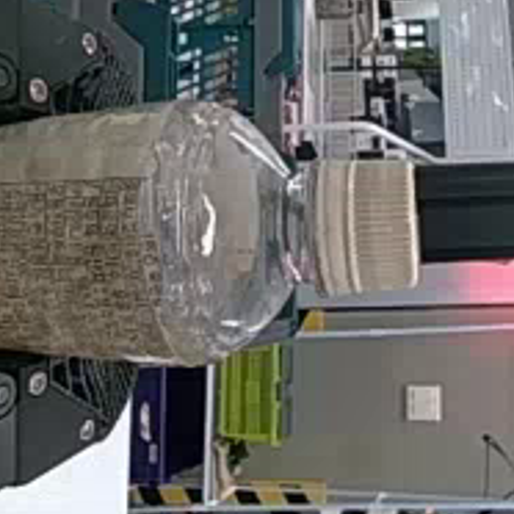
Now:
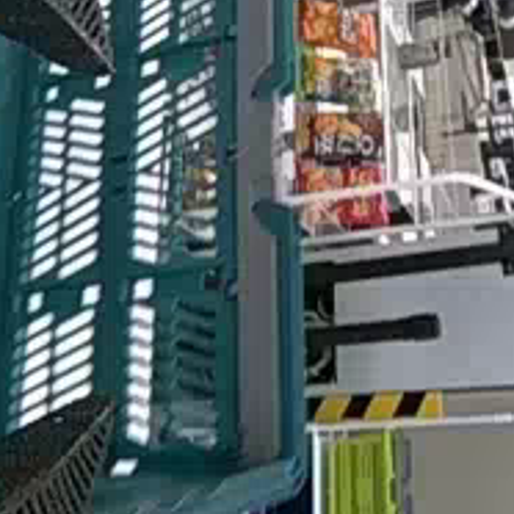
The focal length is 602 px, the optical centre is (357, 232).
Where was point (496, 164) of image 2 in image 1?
[376, 103]
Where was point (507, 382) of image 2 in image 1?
[380, 304]
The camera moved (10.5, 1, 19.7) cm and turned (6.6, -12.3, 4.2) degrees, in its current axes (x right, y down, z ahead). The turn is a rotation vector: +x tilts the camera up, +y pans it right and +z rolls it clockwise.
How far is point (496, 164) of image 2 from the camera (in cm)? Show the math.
In image 1: (376, 103)
Lens distortion: small
With the camera's turn undone = (376, 103) rotated by (-6.6, 12.3, -4.2) degrees = (500, 166)
Disparity in x = 500 − 496 = 4 px, too small to triangulate
Depth by eye ≈ 951.3 cm
